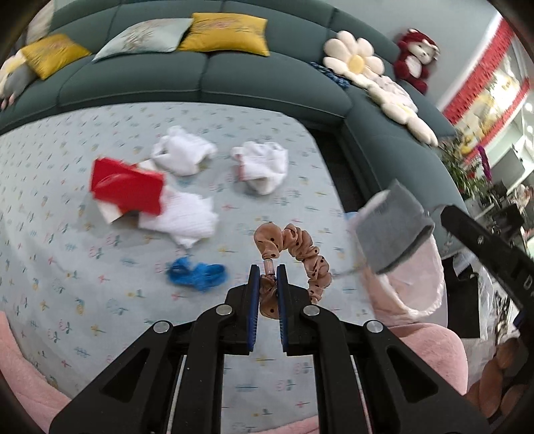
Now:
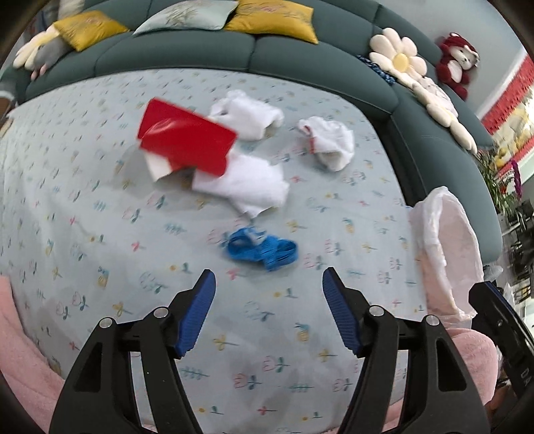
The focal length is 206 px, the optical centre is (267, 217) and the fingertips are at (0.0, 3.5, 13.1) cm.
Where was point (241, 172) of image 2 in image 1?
[176, 209]
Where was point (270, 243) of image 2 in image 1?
[200, 269]
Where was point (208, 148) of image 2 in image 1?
[144, 195]
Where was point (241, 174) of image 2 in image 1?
[176, 211]
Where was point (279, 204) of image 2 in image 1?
[208, 235]
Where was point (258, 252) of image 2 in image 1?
[190, 278]
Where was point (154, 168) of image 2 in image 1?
[106, 213]
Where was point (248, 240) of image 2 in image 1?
[183, 268]
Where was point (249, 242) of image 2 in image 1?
[184, 269]
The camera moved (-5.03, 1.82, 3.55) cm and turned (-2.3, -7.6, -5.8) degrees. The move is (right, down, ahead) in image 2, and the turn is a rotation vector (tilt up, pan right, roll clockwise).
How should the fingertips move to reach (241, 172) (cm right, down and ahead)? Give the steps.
In image 1: (176, 209)
Lens distortion: too large to triangulate
Estimated depth ≈ 21.1 cm
Right of the camera = (x - centre x) * depth / focal length = (241 - 267) * 21.1 / 206 = -2.7 cm
Down from the camera = (y - centre y) * depth / focal length = (172 - 217) * 21.1 / 206 = -4.6 cm
Offset = (right, down, depth) - fingertips = (-2.7, -4.6, 21.1) - (0.0, 3.5, 13.1) = (-2.7, -8.1, 8.0) cm
If I closed now, would that point be between the fingertips? no
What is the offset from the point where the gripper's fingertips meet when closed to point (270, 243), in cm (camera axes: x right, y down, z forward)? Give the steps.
In image 1: (200, 269)
Lens distortion: too large to triangulate
Estimated depth ≈ 17.4 cm
Right of the camera = (x - centre x) * depth / focal length = (270 - 267) * 17.4 / 206 = 0.3 cm
Down from the camera = (y - centre y) * depth / focal length = (243 - 217) * 17.4 / 206 = 2.2 cm
Offset = (right, down, depth) - fingertips = (0.3, 2.2, 17.4) - (0.0, 3.5, 13.1) = (0.3, -1.3, 4.3) cm
If I closed now, would that point be between the fingertips? no
